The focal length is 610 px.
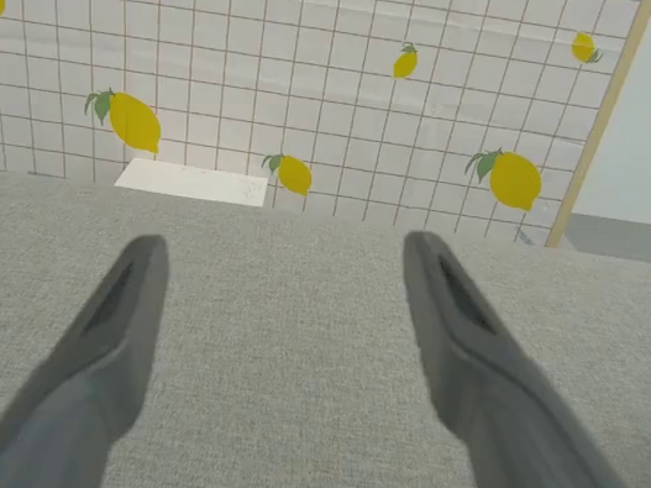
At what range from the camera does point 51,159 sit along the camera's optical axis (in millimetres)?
937

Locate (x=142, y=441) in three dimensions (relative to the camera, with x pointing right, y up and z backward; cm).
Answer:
(-7.4, -8.0, -24.5)

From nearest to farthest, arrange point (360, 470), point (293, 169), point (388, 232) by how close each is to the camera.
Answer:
point (360, 470) < point (388, 232) < point (293, 169)

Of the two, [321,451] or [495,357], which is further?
[321,451]

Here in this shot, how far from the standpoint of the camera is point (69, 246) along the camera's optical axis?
359mm

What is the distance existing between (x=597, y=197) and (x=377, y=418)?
101.2cm

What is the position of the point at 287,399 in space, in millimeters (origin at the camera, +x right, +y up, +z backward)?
(-18, -70, -278)

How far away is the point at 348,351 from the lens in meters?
0.314

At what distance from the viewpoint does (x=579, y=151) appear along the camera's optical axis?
933 millimetres

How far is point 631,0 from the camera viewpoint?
2.703ft

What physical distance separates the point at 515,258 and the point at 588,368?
110 mm

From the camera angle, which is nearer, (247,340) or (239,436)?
(239,436)

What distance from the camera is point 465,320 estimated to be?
10.3cm

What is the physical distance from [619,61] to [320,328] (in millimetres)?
736

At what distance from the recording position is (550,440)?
0.266ft

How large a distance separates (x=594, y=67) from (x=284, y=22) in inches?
17.04

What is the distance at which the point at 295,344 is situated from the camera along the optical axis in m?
0.311

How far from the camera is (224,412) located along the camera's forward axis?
0.266 metres

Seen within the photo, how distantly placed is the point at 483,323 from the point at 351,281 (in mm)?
270

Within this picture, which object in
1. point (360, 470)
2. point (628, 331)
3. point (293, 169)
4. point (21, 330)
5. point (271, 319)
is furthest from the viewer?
point (293, 169)

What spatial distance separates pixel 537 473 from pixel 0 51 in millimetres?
975

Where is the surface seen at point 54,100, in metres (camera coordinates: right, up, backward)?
(-0.416, 0.221, -0.891)

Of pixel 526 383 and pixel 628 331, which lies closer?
pixel 526 383
